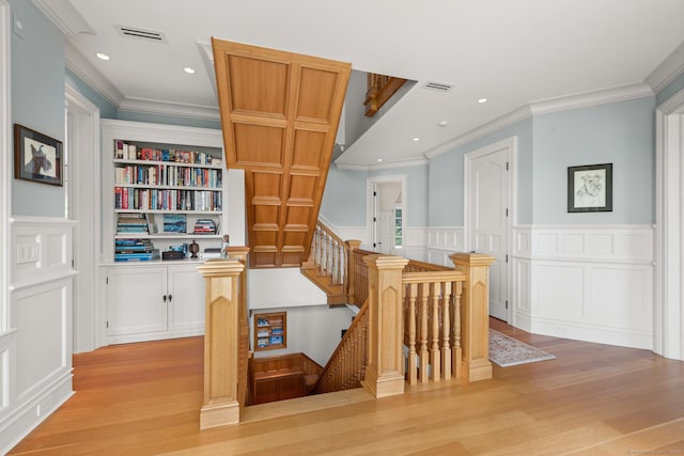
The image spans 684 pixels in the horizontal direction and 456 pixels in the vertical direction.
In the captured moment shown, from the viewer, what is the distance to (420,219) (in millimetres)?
5895

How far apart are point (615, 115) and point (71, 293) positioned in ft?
17.0

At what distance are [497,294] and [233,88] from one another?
396 centimetres

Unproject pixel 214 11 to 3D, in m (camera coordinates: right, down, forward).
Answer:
(-0.84, -1.43, 1.97)

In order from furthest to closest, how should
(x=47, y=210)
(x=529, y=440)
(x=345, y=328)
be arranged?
(x=345, y=328) → (x=47, y=210) → (x=529, y=440)

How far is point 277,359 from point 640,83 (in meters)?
5.74

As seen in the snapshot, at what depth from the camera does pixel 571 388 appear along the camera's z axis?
223 cm

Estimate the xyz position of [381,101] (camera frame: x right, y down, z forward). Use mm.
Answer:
(490, -1585, 3752)

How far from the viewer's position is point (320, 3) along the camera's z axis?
189cm

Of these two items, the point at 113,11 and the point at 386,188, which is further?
the point at 386,188

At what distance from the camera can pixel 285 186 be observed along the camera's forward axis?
3.42 m

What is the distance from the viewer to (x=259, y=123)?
282 centimetres

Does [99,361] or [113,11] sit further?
[99,361]

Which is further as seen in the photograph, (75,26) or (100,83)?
(100,83)

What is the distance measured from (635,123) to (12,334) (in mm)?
5258

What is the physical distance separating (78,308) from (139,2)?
9.17ft

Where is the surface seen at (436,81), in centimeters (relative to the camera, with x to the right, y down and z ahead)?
(90, -139, 283)

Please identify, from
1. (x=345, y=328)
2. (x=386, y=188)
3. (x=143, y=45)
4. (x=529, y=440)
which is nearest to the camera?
(x=529, y=440)

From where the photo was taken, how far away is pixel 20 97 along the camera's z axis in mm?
1754

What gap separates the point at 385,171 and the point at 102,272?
4.93m

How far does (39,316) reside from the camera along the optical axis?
1.88 meters

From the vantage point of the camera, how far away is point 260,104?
2736 mm

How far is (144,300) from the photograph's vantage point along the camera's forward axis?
10.7 ft
